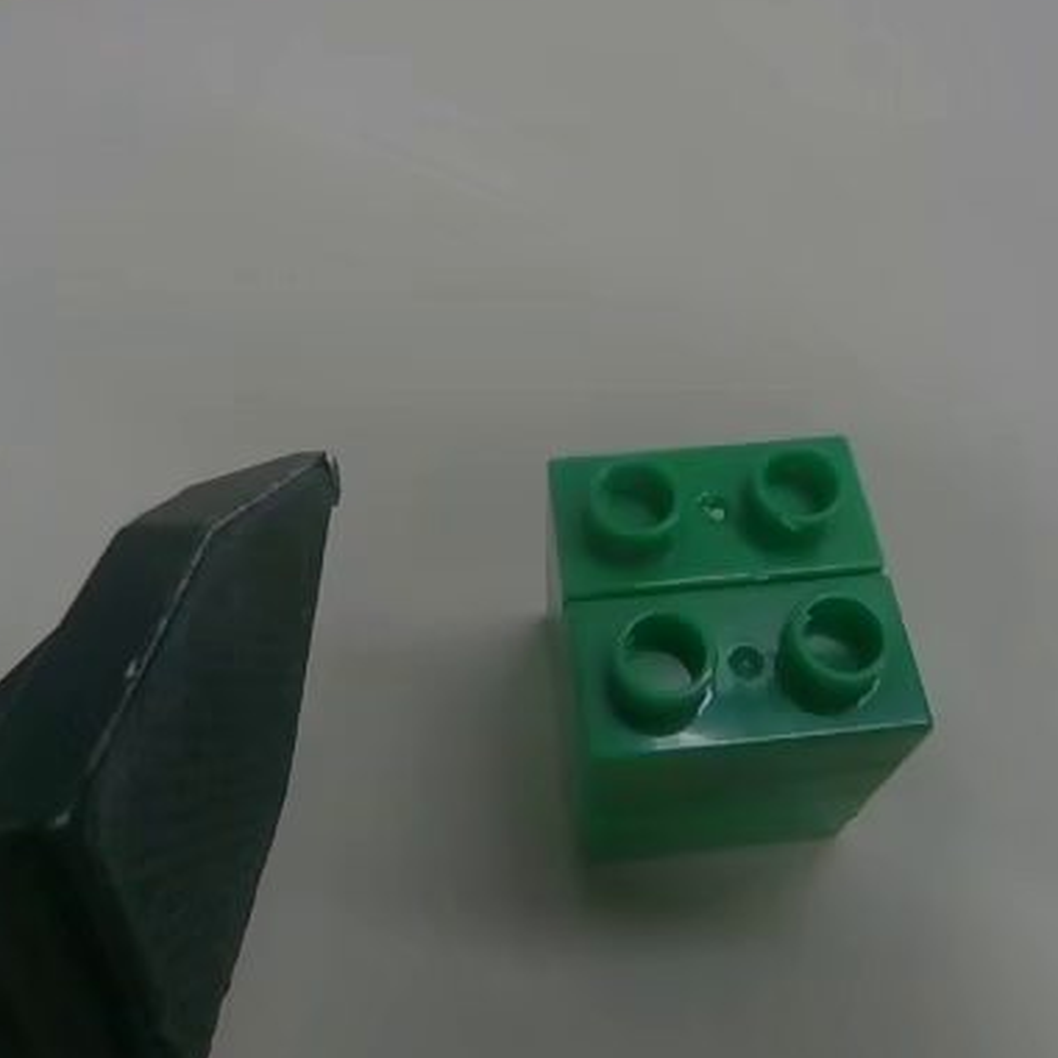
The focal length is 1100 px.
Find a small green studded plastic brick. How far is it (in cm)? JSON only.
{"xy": [736, 630], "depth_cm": 10.0}
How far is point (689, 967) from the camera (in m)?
0.110
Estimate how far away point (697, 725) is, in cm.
9.5
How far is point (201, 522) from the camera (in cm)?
7.3
